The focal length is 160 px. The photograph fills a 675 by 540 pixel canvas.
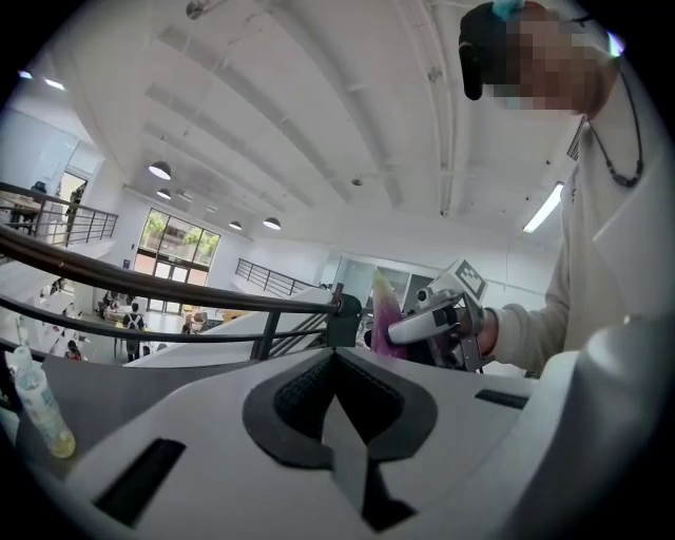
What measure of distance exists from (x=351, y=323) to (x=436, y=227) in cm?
307.8

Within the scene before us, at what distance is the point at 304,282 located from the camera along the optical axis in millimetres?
4889

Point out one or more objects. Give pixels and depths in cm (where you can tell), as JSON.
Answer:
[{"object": "bottle", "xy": [36, 400]}, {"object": "eggplant", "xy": [382, 316], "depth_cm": 19.2}]

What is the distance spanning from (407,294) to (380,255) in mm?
1970

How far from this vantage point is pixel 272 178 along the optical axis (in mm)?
3854

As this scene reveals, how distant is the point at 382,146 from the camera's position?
224.3 centimetres

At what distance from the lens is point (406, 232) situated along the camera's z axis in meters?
3.380

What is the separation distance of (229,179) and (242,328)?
454.6 cm

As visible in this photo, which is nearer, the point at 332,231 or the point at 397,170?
the point at 397,170

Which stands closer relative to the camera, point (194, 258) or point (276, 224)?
point (276, 224)

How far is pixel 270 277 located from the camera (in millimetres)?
5648

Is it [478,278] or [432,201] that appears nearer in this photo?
[478,278]

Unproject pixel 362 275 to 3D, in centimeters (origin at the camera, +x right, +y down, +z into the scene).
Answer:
(102.0, 28.3, 552.8)

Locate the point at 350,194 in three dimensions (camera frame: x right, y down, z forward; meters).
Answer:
(0.471, -1.989, 4.066)

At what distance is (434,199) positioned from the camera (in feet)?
9.522

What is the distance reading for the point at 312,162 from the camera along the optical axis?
10.133 ft

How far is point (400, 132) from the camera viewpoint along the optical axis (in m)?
1.851

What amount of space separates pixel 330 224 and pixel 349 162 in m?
1.928
